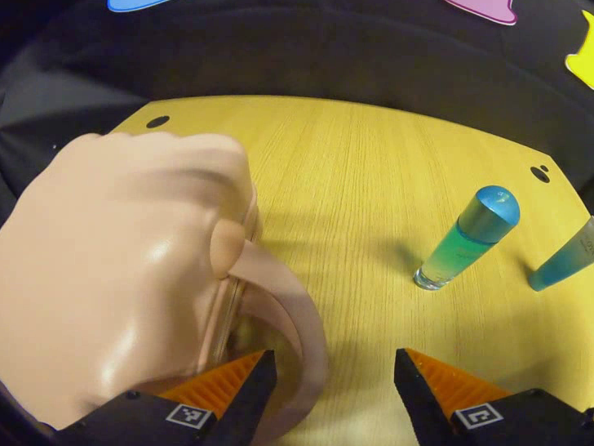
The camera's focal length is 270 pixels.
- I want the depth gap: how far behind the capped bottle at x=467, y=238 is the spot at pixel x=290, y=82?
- Roughly 29.1 centimetres.
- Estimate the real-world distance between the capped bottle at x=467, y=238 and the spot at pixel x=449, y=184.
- About 22.9 centimetres, straight-line.
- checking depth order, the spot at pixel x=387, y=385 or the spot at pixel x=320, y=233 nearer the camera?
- The nearer one is the spot at pixel x=387, y=385.
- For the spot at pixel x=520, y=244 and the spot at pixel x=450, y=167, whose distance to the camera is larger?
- Looks like the spot at pixel x=450, y=167.
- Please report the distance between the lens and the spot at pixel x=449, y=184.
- That's 35.1 centimetres.
